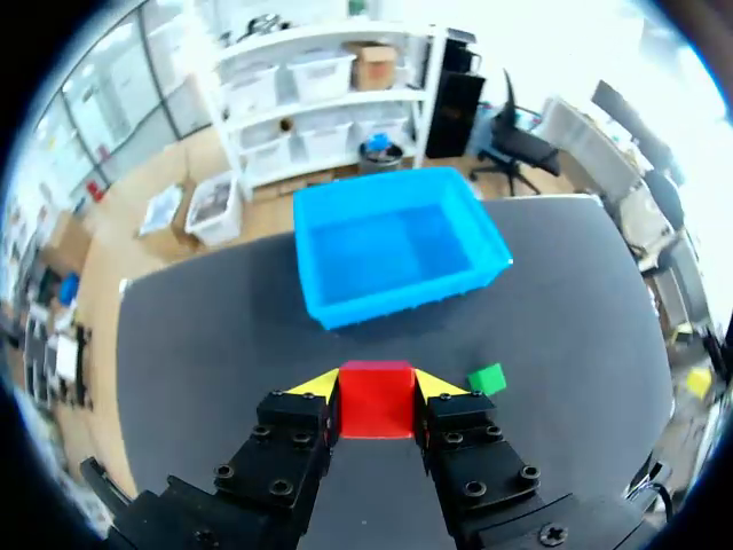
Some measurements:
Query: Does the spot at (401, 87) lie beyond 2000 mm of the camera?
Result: No.
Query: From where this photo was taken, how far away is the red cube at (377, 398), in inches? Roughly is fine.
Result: Approximately 4 in.
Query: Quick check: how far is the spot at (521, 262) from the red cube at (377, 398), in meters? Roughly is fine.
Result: Approximately 0.34 m.
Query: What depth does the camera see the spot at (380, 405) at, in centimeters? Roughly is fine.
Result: Approximately 10 cm.
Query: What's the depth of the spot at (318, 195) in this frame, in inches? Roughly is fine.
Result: Approximately 11 in.
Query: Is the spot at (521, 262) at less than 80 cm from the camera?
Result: Yes.
